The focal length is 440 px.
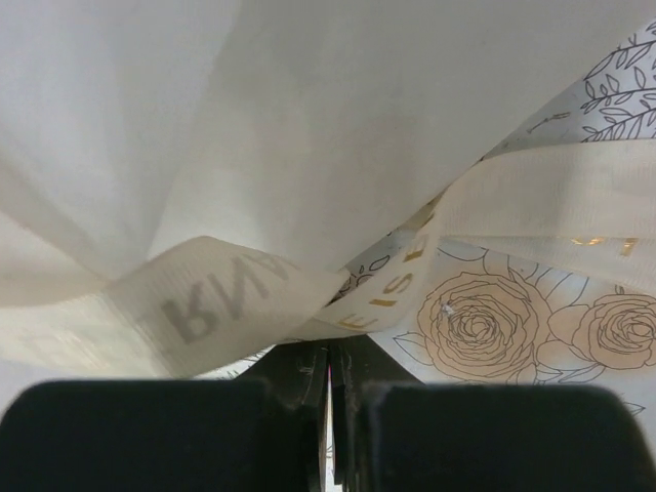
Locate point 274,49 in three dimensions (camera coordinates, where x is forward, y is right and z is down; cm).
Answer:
(12.4, -1.5, -5.5)

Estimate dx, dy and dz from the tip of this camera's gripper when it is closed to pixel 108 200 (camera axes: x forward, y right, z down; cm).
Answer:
(1.2, -8.1, -3.7)

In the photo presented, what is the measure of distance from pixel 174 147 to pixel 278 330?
0.251ft

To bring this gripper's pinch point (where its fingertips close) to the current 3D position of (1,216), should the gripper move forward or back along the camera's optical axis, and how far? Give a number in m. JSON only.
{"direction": "forward", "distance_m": 0.025}

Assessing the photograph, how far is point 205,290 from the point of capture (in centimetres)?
9.0

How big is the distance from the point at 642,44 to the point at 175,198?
0.138 m

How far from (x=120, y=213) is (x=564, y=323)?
0.506 feet

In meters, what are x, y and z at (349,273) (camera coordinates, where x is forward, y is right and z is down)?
(0.143, 0.007, 0.009)

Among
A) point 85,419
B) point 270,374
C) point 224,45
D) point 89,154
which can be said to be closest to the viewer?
point 85,419

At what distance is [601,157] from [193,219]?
0.124m

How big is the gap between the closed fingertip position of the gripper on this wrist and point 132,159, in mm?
83

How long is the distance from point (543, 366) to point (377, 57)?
0.107 meters

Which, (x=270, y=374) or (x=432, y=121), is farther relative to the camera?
(x=432, y=121)

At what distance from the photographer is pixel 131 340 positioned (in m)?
0.091

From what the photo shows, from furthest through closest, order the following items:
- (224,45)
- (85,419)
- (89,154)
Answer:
1. (89,154)
2. (224,45)
3. (85,419)

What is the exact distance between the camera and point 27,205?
17.1cm

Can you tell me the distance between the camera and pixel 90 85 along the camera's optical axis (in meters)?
0.145

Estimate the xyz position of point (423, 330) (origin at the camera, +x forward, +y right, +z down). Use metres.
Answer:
(0.147, 0.032, 0.028)

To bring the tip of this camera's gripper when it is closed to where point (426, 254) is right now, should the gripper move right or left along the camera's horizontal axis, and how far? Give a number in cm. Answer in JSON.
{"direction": "right", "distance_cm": 2.9}

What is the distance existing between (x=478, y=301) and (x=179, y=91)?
113 millimetres

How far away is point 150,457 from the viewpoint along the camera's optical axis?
30 mm

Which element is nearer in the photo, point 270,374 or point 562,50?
point 270,374

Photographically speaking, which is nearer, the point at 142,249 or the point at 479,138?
the point at 479,138

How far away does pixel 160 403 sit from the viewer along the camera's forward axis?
0.033m

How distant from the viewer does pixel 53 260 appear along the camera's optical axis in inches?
6.95

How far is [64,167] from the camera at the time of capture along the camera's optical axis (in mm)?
161

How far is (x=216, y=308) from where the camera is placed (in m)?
0.092
